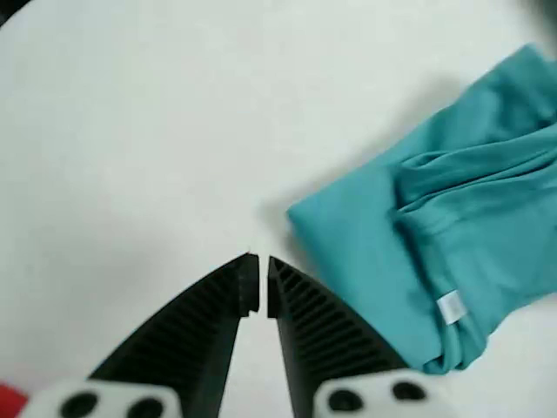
Would you say point x=17, y=312 or point x=387, y=241 is farther from the camera? point x=17, y=312
From the viewpoint of this shot, is point x=170, y=381 under 10 cm away? Answer yes or no. Yes.
I want to know how far point x=139, y=299 is from the camera. Measure in centimeters. Digits only. 25.9
Tell me the distance from the viewpoint to point x=227, y=309. Measure in centimeters. Digits only. 10.5
Distance between point x=139, y=299 and point x=17, y=312 please
Measure in centimeters. Digits only. 9.2
Based on this photo, what's the distance between point x=351, y=293 and point x=387, y=241? Measure in centimeters. Digits only. 3.6
Report the depth value at point x=263, y=223. Measure in centimeters. Digits only. 24.0
